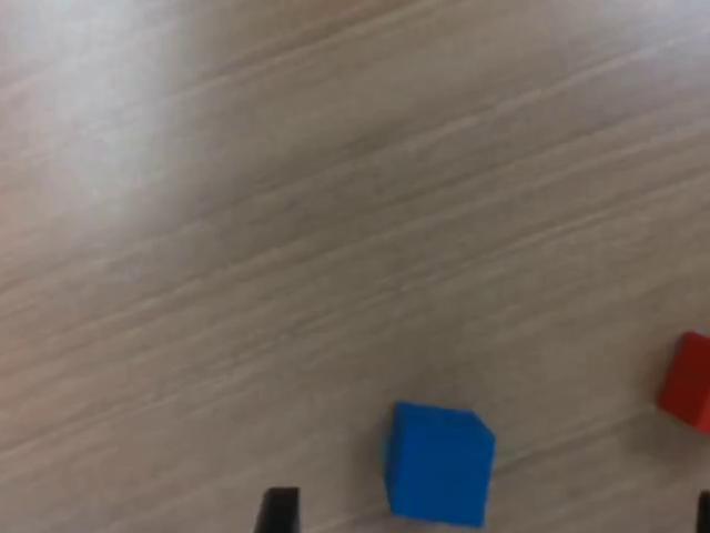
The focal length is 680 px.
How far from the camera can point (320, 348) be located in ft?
0.69

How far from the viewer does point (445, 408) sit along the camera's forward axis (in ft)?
0.70

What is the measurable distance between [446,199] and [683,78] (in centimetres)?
8.1

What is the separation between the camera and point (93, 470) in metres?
0.21

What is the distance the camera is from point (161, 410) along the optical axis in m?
0.21

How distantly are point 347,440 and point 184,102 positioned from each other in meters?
0.12

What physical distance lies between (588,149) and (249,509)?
0.502ft

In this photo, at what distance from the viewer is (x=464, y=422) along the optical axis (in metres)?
0.20

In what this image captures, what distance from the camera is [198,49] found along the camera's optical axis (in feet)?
0.68

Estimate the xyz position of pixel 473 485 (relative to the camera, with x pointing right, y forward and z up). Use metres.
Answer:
(0.032, 0.183, -0.058)

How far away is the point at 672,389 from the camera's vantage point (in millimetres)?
207

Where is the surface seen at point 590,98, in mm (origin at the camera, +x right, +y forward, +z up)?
(72, 209, 52)

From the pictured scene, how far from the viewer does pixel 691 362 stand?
7.98 inches

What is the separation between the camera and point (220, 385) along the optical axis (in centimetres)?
21.1

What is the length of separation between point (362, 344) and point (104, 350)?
7.9 centimetres

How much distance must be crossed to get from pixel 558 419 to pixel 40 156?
0.584 feet

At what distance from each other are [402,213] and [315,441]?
7.6 centimetres

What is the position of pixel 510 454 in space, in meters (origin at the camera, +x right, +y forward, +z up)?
(0.049, 0.214, -0.058)
